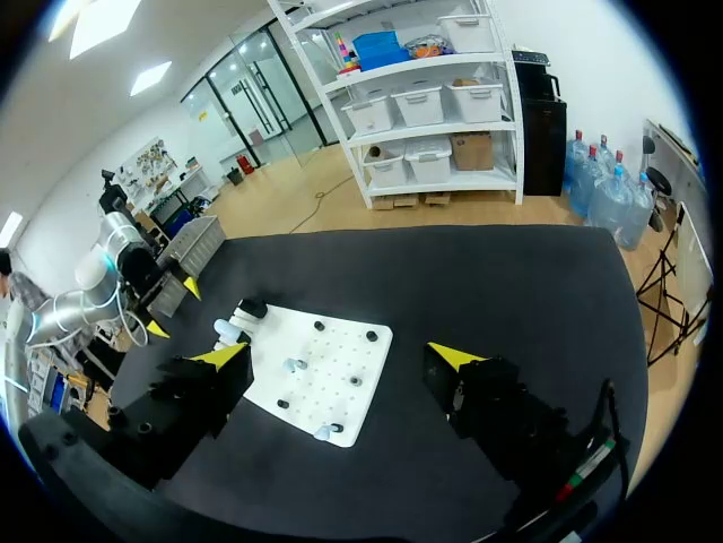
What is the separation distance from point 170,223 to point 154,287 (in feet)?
12.12

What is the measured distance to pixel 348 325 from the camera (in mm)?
316

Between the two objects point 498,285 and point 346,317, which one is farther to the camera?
point 346,317

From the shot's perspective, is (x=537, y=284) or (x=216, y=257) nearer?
(x=537, y=284)

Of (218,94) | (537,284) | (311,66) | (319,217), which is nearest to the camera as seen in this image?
(537,284)

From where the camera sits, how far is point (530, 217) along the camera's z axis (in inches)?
46.45

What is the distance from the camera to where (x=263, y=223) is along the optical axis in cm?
238.9

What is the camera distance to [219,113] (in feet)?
10.97

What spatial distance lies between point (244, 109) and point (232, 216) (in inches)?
82.90

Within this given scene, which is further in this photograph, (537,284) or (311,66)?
(311,66)

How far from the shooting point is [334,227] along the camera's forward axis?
185.8 cm

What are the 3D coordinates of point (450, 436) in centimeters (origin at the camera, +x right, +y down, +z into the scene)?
(10.6, 17.6, 18.0)

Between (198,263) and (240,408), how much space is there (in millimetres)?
469

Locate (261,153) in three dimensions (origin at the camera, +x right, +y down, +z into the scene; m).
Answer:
(-1.605, -2.082, 3.961)

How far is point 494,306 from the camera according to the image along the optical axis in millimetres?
257

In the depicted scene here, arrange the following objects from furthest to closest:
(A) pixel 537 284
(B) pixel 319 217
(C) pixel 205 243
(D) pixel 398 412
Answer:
(B) pixel 319 217 → (C) pixel 205 243 → (A) pixel 537 284 → (D) pixel 398 412

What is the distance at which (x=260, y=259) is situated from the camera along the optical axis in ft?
1.70

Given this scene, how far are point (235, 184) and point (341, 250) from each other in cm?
438.4

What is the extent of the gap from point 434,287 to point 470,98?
47.74 inches

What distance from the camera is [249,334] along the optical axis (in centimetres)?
37.0

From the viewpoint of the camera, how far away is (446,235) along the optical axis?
1.197ft

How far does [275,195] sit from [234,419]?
2840 millimetres

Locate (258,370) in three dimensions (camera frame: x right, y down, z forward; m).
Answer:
(-0.132, 0.158, 0.313)
